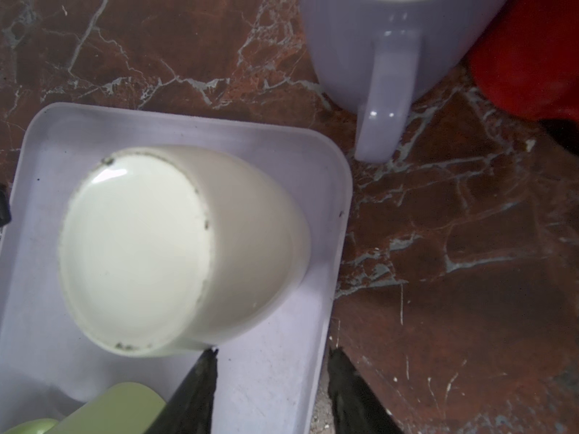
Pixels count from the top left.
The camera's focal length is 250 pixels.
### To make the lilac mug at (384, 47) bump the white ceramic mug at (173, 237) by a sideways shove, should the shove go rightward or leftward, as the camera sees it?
Leftward.

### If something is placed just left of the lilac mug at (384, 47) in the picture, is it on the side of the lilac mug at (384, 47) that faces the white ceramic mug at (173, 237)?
Yes.

